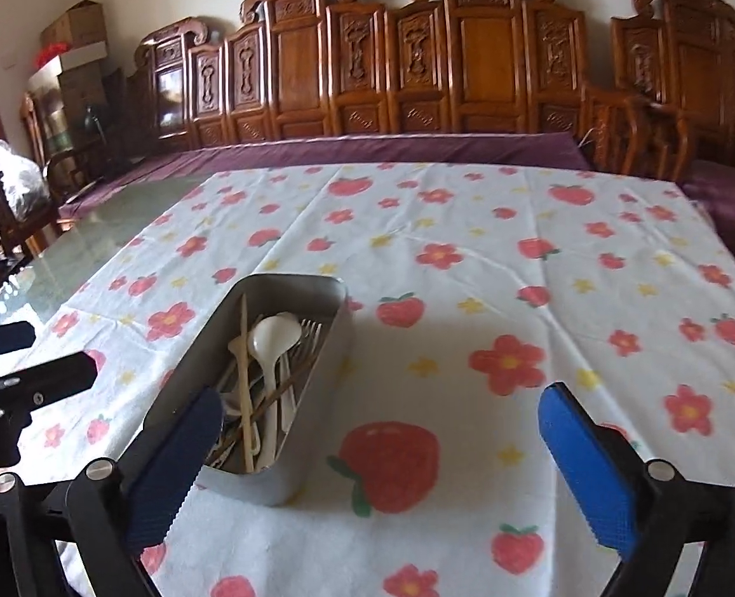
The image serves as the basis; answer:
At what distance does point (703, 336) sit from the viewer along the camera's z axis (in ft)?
0.98

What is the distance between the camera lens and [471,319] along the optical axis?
0.38 m

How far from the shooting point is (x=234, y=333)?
378 mm

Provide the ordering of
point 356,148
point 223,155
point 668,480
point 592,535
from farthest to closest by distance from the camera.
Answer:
point 223,155, point 356,148, point 592,535, point 668,480

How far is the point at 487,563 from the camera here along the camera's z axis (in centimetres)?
20.0

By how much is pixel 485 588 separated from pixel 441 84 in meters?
1.35

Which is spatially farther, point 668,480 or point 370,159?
point 370,159

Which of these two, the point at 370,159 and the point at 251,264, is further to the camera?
the point at 370,159

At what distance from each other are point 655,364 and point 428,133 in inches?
44.97

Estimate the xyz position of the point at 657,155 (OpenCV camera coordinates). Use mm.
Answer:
(725, -349, 733)

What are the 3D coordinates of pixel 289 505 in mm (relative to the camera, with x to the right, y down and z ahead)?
(-57, 151, 252)

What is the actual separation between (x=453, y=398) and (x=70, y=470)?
371mm

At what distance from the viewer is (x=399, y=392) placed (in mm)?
323

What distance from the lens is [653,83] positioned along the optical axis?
2.989ft

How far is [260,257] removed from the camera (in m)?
0.52

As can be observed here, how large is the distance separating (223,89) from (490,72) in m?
1.09

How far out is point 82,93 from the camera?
1.38 metres

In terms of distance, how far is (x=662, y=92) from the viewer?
0.91m

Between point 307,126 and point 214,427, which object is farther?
point 307,126

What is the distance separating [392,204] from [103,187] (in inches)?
58.23

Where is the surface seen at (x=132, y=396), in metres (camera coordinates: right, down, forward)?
(-0.244, 0.104, 0.345)

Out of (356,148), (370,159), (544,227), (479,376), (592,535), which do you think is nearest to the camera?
(592,535)

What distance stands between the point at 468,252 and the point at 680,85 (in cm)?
122.3
